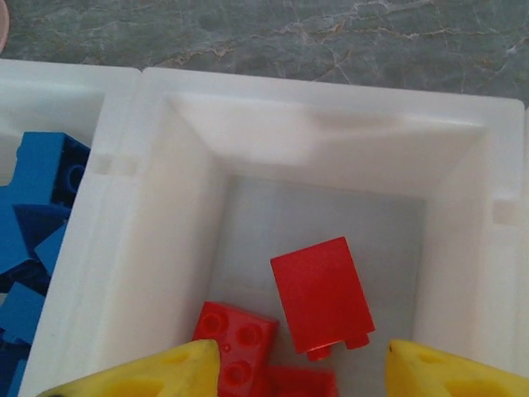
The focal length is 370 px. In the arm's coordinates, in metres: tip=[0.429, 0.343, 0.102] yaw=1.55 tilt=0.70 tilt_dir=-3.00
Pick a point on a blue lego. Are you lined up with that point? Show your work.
Blue lego: at (48, 251)
Spot straight below the gripper: (317, 344)
Gap right in the image: about -0.118 m
Gap up in the image: about 0.037 m
Image right, in the arm's axes = (cos(yaw), sin(yaw)) = (cos(1.55), sin(1.55)) = (0.021, 1.000)
Image up, in the arm's axes = (-sin(yaw), cos(yaw)) = (-1.000, 0.021)
Move = gap right * image right + gap up * image up = -0.118 * (0.021, 1.000) + 0.037 * (-1.000, 0.021) = (-0.039, -0.117) m
Goal = tip + move = (0.429, 0.343) + (-0.039, -0.117) = (0.390, 0.226) m
Distance to move = sqrt((-0.039)^2 + (-0.117)^2) = 0.123 m
Lined up (within 0.02 m)? 0.123 >= 0.02, so no
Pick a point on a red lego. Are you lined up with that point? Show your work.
Red lego: at (321, 295)
Spot straight below the gripper: (317, 344)
Gap right in the image: about 0.002 m
Gap up in the image: about 0.017 m
Image right, in the arm's axes = (cos(yaw), sin(yaw)) = (cos(1.55), sin(1.55)) = (0.021, 1.000)
Image up, in the arm's axes = (-sin(yaw), cos(yaw)) = (-1.000, 0.021)
Move = gap right * image right + gap up * image up = 0.002 * (0.021, 1.000) + 0.017 * (-1.000, 0.021) = (-0.017, 0.002) m
Goal = tip + move = (0.429, 0.343) + (-0.017, 0.002) = (0.412, 0.345) m
Distance to move = sqrt((-0.017)^2 + 0.002^2) = 0.017 m
Lined up (within 0.02 m)? 0.017 < 0.02, so yes
